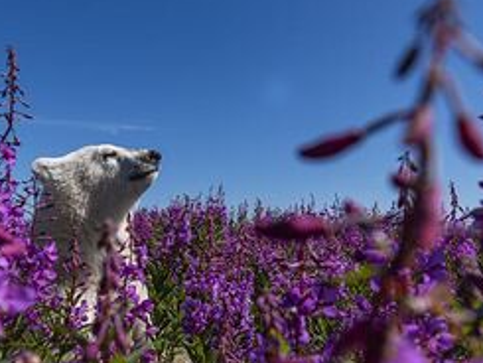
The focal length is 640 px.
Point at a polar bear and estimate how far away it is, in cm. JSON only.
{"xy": [91, 206], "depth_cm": 149.9}
